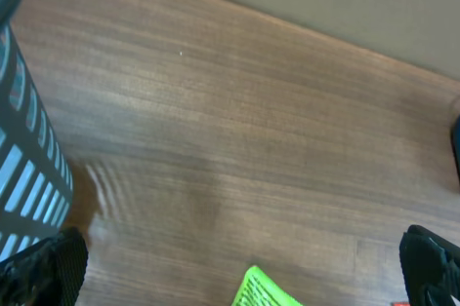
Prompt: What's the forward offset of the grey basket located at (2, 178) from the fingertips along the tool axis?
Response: about 0.055 meters

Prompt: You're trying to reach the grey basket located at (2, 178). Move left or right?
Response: left

